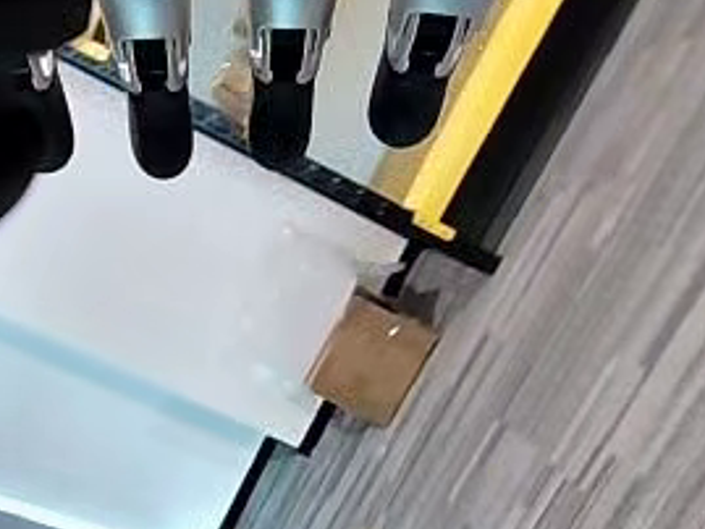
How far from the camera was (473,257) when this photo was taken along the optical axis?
1555 mm

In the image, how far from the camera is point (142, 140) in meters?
0.189

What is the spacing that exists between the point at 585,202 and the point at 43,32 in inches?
54.62

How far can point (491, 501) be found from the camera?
4.012ft

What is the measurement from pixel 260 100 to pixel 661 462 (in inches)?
35.78

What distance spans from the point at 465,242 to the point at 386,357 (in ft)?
0.932

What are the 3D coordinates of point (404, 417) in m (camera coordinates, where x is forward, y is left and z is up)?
(1.613, -0.098, -0.298)

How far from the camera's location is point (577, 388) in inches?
46.02

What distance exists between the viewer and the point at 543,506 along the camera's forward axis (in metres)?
1.110

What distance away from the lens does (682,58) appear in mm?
1342

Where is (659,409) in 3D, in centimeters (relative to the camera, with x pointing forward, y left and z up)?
(102.0, -35.2, -17.2)

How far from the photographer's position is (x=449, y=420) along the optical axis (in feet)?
4.766

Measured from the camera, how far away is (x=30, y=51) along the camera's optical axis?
67 mm

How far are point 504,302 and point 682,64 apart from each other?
0.453 metres

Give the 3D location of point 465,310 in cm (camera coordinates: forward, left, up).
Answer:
(160.0, -20.8, -8.9)

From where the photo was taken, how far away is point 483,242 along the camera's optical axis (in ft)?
5.448

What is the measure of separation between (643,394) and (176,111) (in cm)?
97.4
